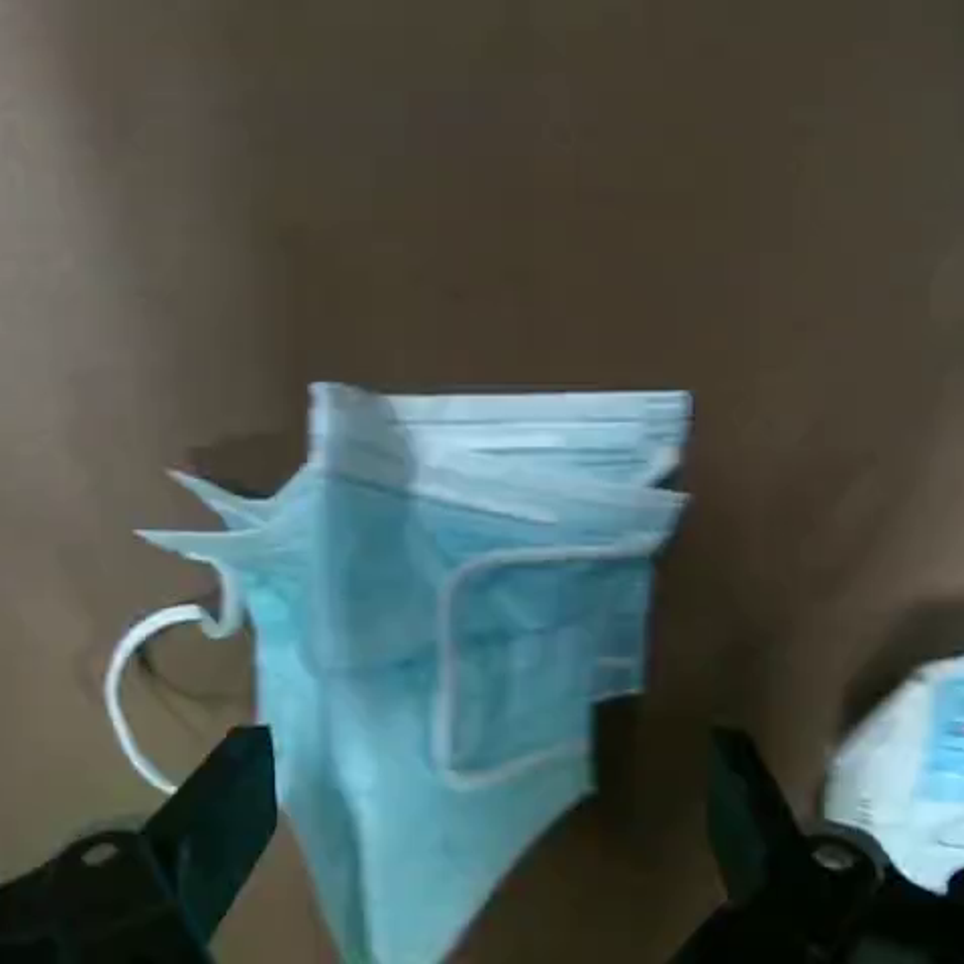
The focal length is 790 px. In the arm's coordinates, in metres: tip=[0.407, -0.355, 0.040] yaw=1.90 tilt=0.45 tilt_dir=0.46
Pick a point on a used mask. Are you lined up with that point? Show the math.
Used mask: pixel (463, 601)
Where the gripper would land: (494, 638)
Error right in the picture ≈ -0.006 m
Error up in the picture ≈ 0.010 m
Picture right, in the arm's axes = (cos(yaw), sin(yaw)) = (cos(1.90), sin(1.90)) = (-0.323, 0.946)
Picture up, in the arm's axes = (-sin(yaw), cos(yaw)) = (-0.946, -0.323)
Move = error right × picture right + error up × picture up = -0.006 × (-0.323, 0.946) + 0.010 × (-0.946, -0.323) = (-0.008, -0.009) m
New position = tip + move = (0.407, -0.355) + (-0.008, -0.009) = (0.399, -0.364) m
Length of the move = √((-0.008)² + (-0.009)²) = 0.012 m
Lined up (within 0.02 m)? 0.012 < 0.02, so yes
